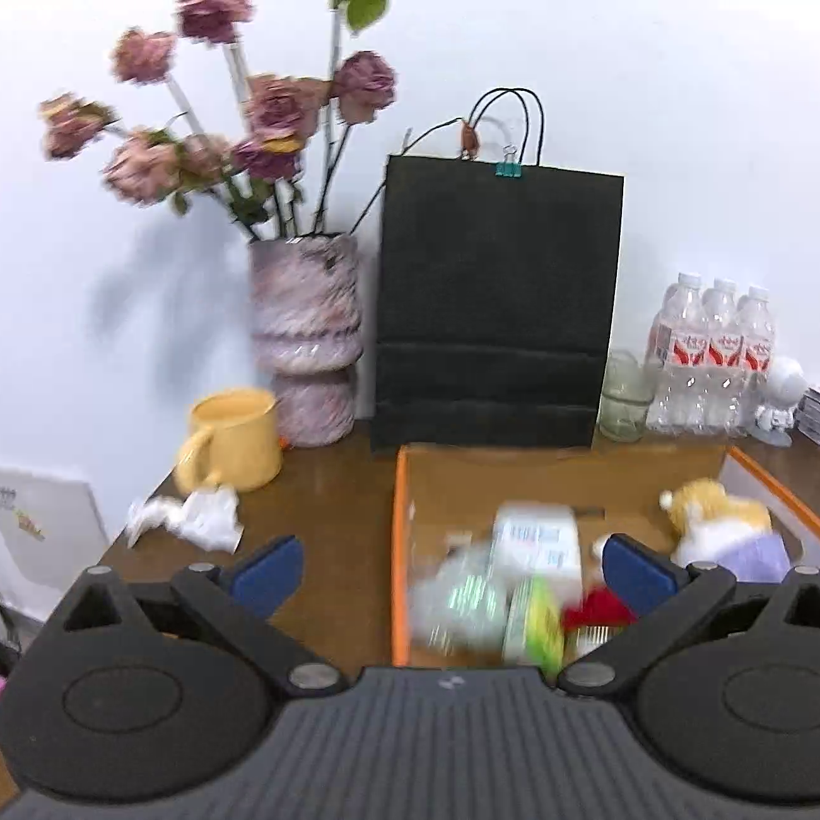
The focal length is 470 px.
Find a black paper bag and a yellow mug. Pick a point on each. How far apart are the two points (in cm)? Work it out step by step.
Black paper bag: at (499, 272), depth ≈ 46.3 cm
Yellow mug: at (233, 445), depth ≈ 41.5 cm
Offset across the image ≈ 31.0 cm
Depth offset = 46.3 - 41.5 = 4.8 cm
Total distance = sqrt(offset across the image^2 + depth offset^2) = sqrt(31.0^2 + 4.8^2) = 31.4 cm
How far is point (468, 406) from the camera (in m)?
0.51
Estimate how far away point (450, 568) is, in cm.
26.5
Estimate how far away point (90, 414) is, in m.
0.61
